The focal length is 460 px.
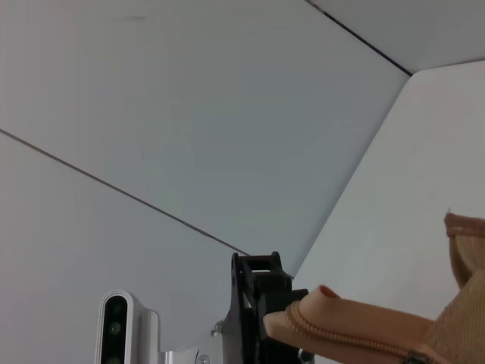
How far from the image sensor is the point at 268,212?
0.783m

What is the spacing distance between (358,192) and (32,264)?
0.512 meters

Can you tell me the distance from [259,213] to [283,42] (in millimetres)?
285

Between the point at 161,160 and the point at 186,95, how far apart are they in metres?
0.109

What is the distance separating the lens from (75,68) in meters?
0.671

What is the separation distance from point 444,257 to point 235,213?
355mm

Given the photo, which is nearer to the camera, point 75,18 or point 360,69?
point 75,18

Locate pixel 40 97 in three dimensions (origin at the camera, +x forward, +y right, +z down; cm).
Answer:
(66.5, -29.8, -12.3)

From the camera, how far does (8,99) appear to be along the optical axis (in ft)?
2.147

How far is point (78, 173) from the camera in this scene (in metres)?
0.696

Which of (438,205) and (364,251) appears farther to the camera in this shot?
(364,251)

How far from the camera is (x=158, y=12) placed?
68.9 cm

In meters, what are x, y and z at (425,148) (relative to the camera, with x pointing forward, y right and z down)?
(0.629, 0.242, -0.048)

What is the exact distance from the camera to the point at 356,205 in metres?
0.713

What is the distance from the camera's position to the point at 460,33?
0.597 meters

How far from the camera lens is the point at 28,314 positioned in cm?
70.7

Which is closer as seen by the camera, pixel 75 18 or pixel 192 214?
pixel 75 18
